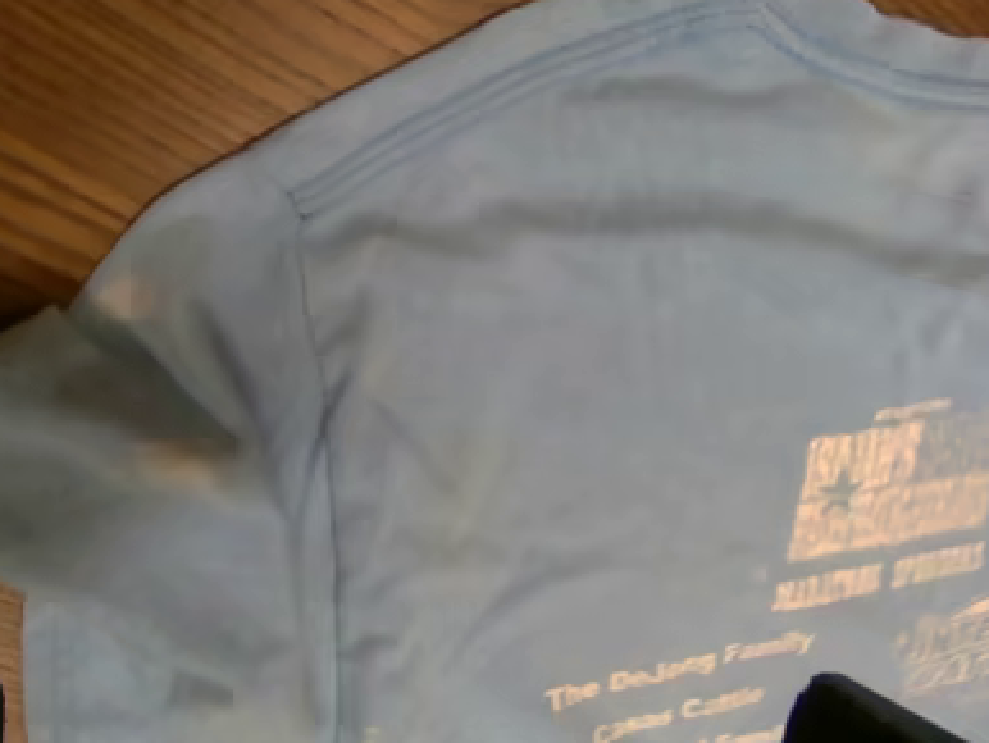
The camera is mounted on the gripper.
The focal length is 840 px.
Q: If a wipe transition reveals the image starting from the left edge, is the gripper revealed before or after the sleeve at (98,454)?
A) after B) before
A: A
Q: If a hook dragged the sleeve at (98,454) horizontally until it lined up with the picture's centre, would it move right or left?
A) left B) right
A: B
